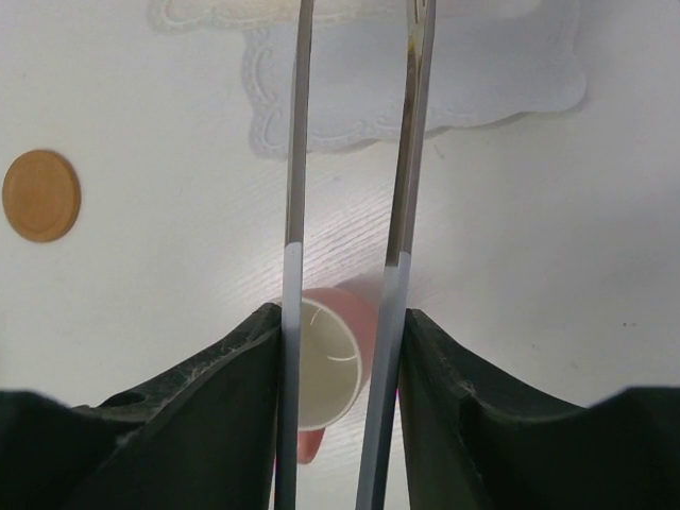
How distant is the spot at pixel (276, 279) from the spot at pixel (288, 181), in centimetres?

8.4

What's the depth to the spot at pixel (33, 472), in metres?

0.034

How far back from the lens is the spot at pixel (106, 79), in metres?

0.426

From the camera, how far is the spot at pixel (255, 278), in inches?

15.6

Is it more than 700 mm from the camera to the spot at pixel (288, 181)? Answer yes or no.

No.

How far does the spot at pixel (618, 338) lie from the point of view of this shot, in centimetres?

31.7

